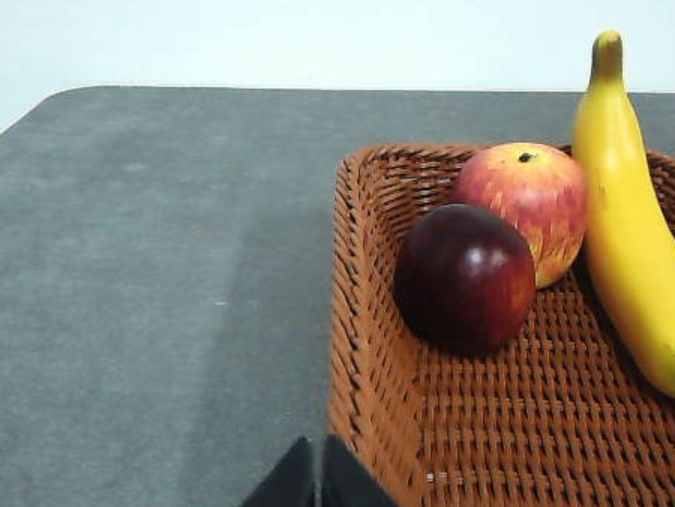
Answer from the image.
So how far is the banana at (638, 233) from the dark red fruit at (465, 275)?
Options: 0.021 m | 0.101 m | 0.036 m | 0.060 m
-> 0.101 m
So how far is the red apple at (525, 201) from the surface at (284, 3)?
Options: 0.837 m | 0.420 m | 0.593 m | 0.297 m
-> 0.420 m
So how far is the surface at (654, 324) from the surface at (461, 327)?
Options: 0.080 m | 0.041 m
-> 0.080 m
